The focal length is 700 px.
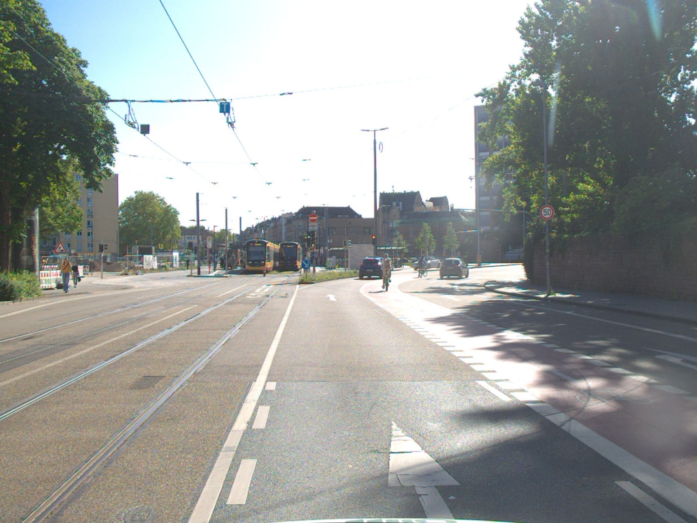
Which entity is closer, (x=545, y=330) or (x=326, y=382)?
(x=326, y=382)

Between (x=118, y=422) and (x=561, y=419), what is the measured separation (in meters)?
4.30

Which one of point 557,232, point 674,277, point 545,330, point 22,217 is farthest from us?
point 557,232

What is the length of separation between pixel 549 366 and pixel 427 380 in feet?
7.21

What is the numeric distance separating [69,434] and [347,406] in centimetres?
275

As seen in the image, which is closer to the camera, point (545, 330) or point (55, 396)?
point (55, 396)

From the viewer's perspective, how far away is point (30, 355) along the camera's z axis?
12.1 metres

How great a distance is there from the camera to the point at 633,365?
10.3 metres

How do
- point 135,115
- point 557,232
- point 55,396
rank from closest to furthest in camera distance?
point 55,396
point 135,115
point 557,232

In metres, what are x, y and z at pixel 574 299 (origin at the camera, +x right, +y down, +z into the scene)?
(8.54, 1.36, 26.34)

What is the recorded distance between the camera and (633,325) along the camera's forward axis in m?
17.2

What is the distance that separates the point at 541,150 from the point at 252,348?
25801 mm

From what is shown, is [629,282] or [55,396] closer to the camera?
[55,396]

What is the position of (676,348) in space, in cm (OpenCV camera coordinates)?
(570, 145, 1212)

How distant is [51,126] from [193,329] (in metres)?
17.6

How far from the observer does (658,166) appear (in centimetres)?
2837

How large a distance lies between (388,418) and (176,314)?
14.8 m

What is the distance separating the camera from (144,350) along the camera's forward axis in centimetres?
1238

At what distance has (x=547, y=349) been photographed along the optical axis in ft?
39.3

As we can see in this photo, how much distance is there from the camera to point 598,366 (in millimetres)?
10135

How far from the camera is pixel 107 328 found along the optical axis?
55.7 ft

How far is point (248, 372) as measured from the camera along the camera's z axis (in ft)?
31.9

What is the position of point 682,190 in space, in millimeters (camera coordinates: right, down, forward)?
(12364, -2492, 25721)
